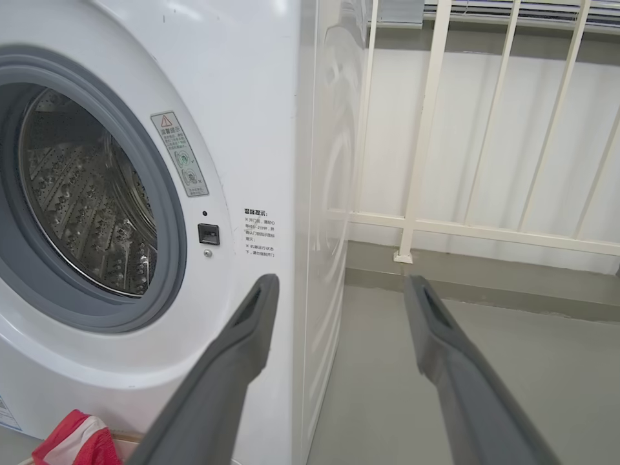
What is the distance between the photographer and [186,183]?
1.089ft

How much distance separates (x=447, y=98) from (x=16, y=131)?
3.932 ft

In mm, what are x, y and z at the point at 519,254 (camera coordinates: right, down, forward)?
(865, 90, 1251)

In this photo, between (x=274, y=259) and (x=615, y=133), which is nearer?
(x=274, y=259)

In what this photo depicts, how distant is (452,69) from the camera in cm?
113.3

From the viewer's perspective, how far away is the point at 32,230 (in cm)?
50.6

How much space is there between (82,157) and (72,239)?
184 millimetres

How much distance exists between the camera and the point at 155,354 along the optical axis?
16.77 inches

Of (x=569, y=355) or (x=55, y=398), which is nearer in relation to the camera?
(x=55, y=398)

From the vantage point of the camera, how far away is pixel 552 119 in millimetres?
969

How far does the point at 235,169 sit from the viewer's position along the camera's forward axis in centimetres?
29.3

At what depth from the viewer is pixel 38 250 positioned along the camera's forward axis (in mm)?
506

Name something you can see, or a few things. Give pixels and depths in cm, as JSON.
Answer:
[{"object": "white railing", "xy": [540, 161], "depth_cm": 100.7}, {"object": "white washing machine", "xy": [241, 97], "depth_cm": 27.3}]

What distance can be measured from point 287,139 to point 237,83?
5.8 cm

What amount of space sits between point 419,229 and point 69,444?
1.107 meters

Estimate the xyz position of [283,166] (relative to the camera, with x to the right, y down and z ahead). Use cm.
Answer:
(-2.4, -5.7, 28.3)

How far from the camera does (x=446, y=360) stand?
0.235 feet

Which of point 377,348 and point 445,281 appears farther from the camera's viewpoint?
point 445,281
